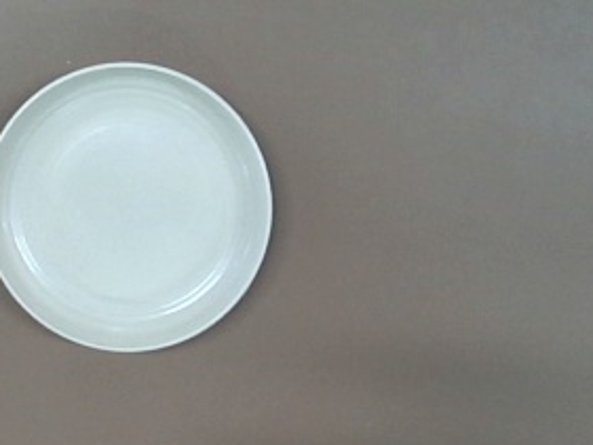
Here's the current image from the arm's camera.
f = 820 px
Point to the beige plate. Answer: x=127, y=207
